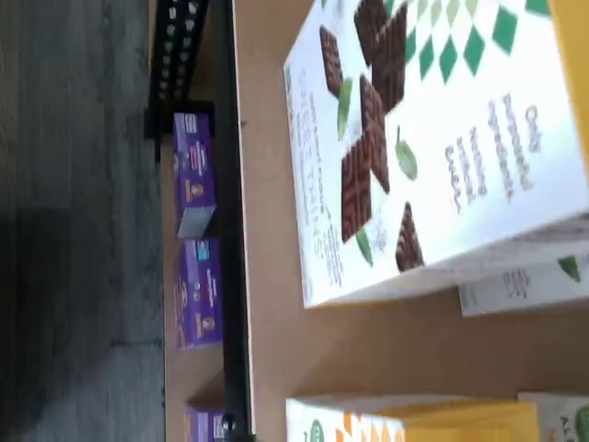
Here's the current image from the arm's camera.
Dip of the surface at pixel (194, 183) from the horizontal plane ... 3°
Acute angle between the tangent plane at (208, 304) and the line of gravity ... 90°
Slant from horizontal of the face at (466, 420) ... 63°
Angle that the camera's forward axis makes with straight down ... 21°
